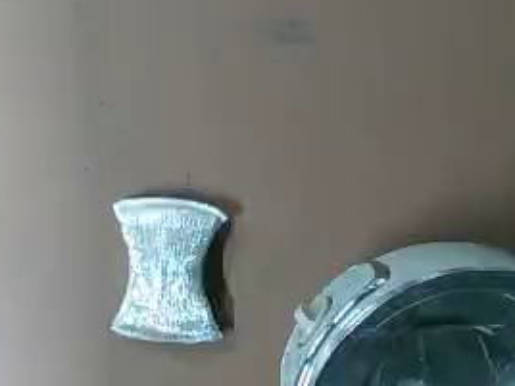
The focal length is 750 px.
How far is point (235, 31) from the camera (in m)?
0.592
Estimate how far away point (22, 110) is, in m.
0.616
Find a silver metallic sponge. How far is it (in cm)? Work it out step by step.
Location: (168, 231)
Edges: (164, 340), (171, 198)
Apparent span = sqrt((171 - 164)**2 + (340 - 198)**2) = 142 px
Real span ~ 11.7 cm
Depth = focal length * real span / apparent span = 750 * 11.7 / 142 = 61.8 cm
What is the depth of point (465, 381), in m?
0.596
